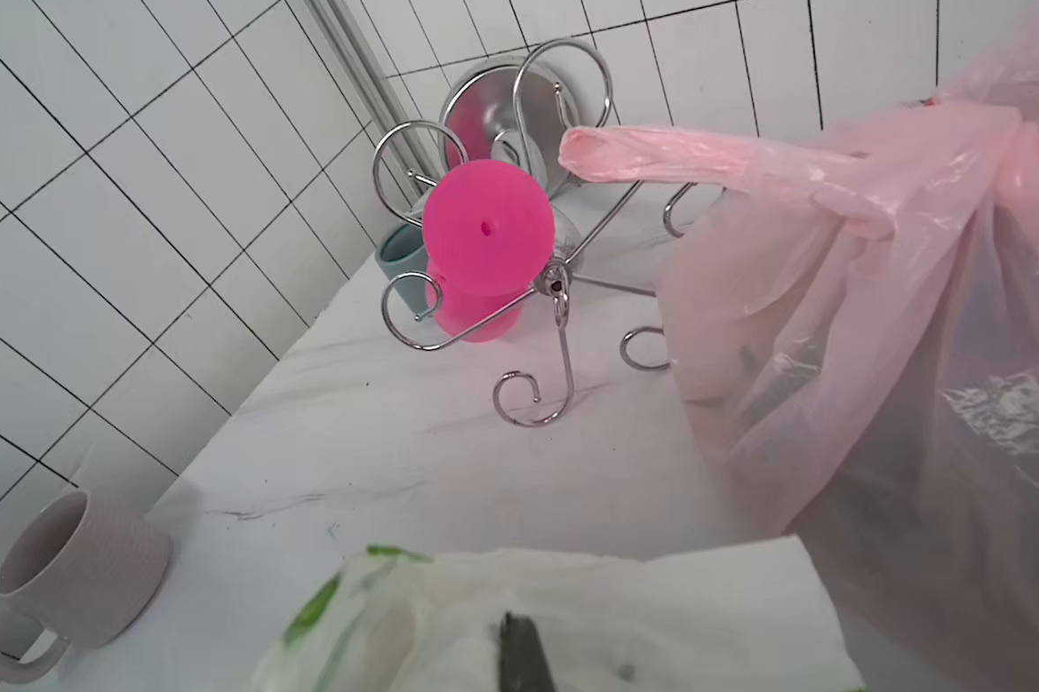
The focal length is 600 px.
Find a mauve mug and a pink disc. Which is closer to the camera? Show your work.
Mauve mug: at (82, 569), depth ≈ 47.7 cm
Pink disc: at (484, 210), depth ≈ 34.9 cm
Depths: 34.9 < 47.7
Answer: pink disc
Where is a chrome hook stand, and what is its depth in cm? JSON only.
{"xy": [550, 277], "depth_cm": 35.9}
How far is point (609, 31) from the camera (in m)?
0.551
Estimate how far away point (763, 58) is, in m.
0.490
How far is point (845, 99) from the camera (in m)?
0.475
